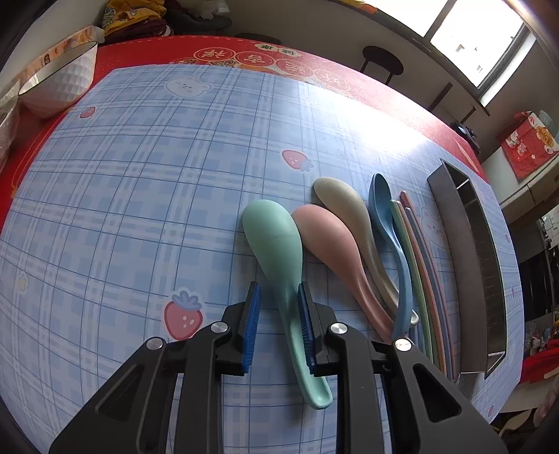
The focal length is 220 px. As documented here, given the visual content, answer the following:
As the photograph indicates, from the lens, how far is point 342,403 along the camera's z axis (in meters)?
0.043

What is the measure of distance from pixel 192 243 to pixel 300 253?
0.232ft

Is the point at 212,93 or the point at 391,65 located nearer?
the point at 212,93

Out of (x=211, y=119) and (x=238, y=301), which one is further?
(x=211, y=119)

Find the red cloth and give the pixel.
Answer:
(147, 52)

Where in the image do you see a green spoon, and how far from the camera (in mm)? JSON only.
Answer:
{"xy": [276, 244], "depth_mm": 128}

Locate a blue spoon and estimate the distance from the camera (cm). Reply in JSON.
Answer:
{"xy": [382, 206], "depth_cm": 17.3}

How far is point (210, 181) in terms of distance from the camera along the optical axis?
6.15 inches

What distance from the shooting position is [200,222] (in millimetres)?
141

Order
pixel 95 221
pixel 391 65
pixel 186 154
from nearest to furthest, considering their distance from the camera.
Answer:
1. pixel 95 221
2. pixel 186 154
3. pixel 391 65

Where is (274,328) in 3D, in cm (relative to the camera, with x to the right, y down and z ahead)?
(-0.2, 6.0, 12.5)

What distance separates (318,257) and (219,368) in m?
0.101

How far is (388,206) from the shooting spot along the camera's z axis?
0.588 ft

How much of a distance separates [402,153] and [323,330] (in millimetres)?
285

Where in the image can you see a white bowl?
(59, 84)

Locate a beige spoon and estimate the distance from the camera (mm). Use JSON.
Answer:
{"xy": [343, 203], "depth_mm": 161}

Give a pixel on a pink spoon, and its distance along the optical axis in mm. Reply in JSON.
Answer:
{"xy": [331, 244], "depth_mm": 141}

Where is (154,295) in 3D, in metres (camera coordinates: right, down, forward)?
(-0.075, 0.039, 0.113)

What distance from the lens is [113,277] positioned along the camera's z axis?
4.25 inches

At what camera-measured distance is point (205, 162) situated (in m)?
0.162

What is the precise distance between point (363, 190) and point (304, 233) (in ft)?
0.298

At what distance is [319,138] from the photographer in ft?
0.698

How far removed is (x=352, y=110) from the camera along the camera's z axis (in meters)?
0.269
